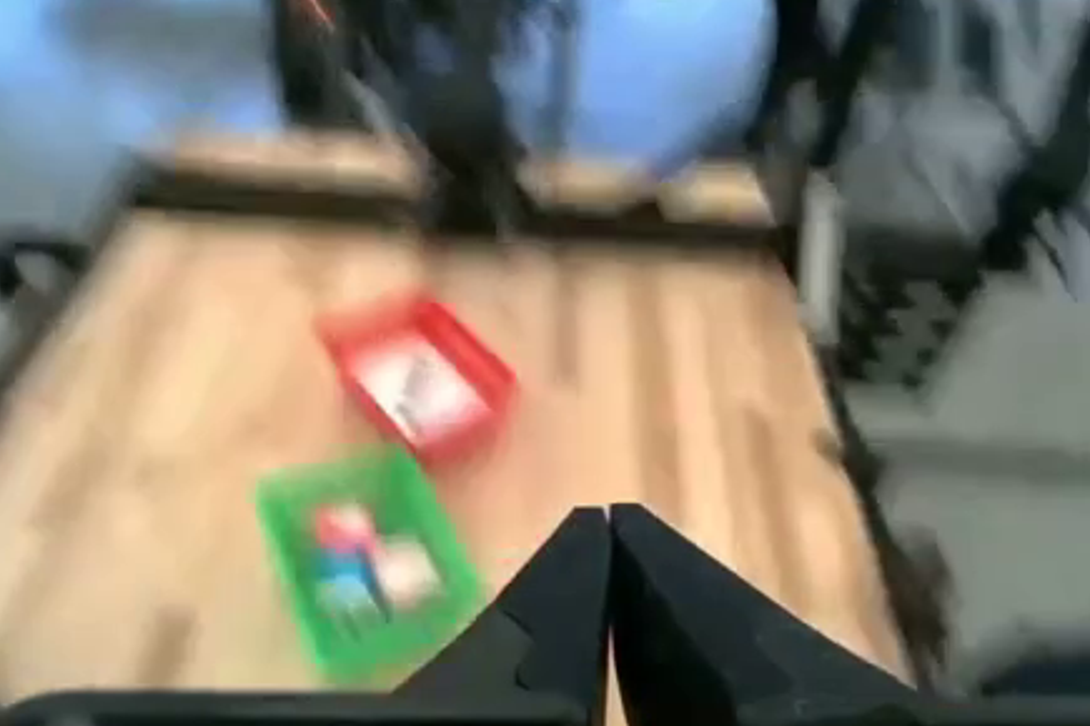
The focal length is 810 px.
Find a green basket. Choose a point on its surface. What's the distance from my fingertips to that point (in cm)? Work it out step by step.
Where the fingertips would meet: pixel (617, 542), depth ≈ 11.0 cm
Green basket: pixel (382, 481), depth ≈ 61.8 cm
Ahead = object depth - fingertip depth = 61.8 - 11.0 = 50.8 cm
Right of the fingertips ≈ -13.2 cm
Down from the fingertips ≈ 4.2 cm
Distance = √(ahead² + right² + down²) = √(50.8² + (-13.2)² + 4.2²) = 52.7 cm
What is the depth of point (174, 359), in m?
0.727
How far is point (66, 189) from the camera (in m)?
2.333
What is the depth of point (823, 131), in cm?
79.5
